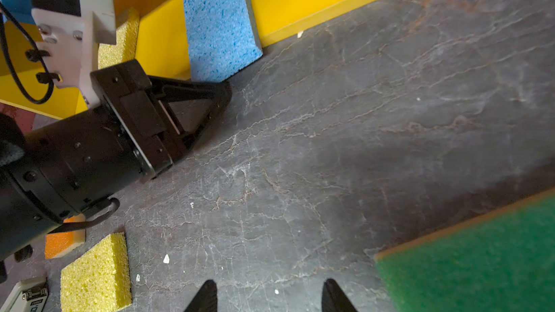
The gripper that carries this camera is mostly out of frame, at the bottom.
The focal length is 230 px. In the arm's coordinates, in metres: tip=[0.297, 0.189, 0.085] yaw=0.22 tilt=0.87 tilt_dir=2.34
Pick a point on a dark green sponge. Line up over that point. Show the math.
Dark green sponge: at (506, 282)
Where the gripper would land: (322, 269)
Gap right in the image: about 0.088 m
Gap up in the image: about 0.005 m, after correcting for the viewing angle (in raw pixels, the point is below the landing spot)
Image right, in the arm's axes = (cos(yaw), sin(yaw)) = (cos(0.22), sin(0.22)) = (0.976, 0.218)
Image up, in the arm's axes = (-sin(yaw), cos(yaw)) = (-0.218, 0.976)
Move = gap right * image right + gap up * image up = 0.088 * (0.976, 0.218) + 0.005 * (-0.218, 0.976) = (0.085, 0.024) m
Target = tip + move = (0.297, 0.189) + (0.085, 0.024) = (0.382, 0.213) m
Length of the move = sqrt(0.085^2 + 0.024^2) = 0.088 m
Lined up before the move (within 0.02 m)? 0.088 >= 0.02, so no
